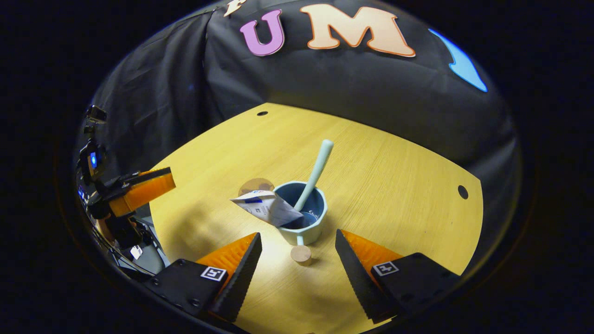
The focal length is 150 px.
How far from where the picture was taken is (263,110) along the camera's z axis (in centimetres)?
72.6

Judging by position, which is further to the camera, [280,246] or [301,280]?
[280,246]

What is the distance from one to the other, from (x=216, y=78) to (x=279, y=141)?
86.7 cm

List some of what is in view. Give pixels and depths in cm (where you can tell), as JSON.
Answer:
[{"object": "cup", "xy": [300, 218]}, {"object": "toothbrush", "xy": [315, 172], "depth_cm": 18.7}, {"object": "desktop", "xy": [394, 185], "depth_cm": 30.4}]

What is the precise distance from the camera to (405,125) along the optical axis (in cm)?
39.8

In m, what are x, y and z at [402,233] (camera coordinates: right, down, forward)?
(0.208, 0.140, 0.215)

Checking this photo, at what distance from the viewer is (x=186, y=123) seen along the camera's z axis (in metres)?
0.774

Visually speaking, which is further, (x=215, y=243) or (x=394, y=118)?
(x=394, y=118)

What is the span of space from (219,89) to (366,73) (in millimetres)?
962

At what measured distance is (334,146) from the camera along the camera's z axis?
0.440 metres

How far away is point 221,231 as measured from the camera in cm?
27.1

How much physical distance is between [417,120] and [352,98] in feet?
0.831

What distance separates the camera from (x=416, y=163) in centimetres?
34.4

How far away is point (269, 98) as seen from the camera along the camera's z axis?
27.10 inches

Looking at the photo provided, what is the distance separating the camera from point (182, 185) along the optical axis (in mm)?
388

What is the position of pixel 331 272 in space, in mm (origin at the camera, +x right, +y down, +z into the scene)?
(57, 194, 190)

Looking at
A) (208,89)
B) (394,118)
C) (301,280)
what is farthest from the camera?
(208,89)

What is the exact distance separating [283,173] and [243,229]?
18.6cm
